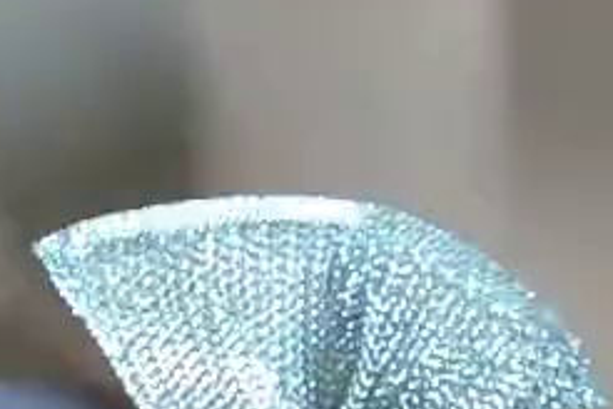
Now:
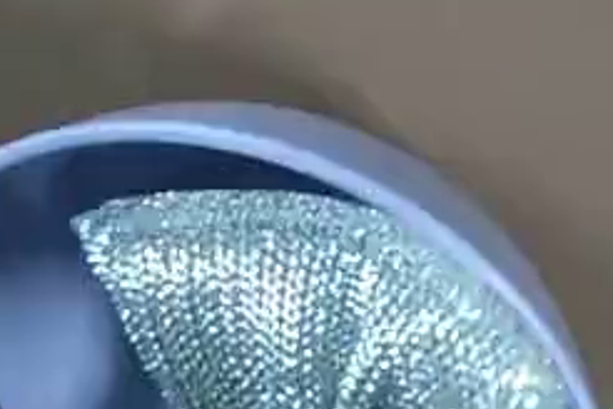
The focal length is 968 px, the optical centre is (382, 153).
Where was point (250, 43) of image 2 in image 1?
[13, 328]
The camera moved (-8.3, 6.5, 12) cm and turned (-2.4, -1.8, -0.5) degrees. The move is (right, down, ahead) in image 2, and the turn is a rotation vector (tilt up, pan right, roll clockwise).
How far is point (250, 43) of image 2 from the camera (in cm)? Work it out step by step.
Same point in image 1: (13, 328)
Lens distortion: small
With the camera's turn undone = (13, 328) rotated by (2.4, 1.8, 0.5) degrees = (48, 282)
Parallax in y = 282 - 43 = 239 px
Pixels from centre = 282 - 153 = 129 px
Depth = (focal length * move down - pixels from centre * move ahead) / parallax = (968 * 6.5 - 129 * 12) / 239 = (6292 - 1548) / 239 = 4744 / 239 = 19.8 cm
